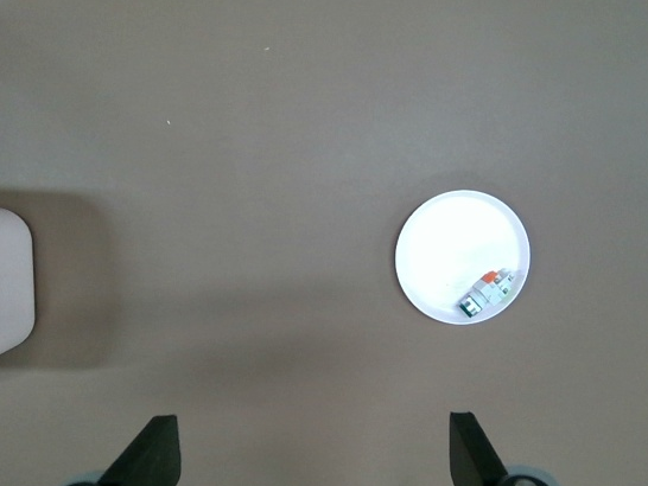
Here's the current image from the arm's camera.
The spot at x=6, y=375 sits 68.1 cm from the camera.
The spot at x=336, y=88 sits 63.0 cm from the camera.
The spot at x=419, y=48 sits 62.0 cm from the camera.
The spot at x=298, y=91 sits 63.3 cm from the camera.
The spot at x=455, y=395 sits 65.1 cm from the camera.
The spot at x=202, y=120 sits 64.2 cm from the camera.
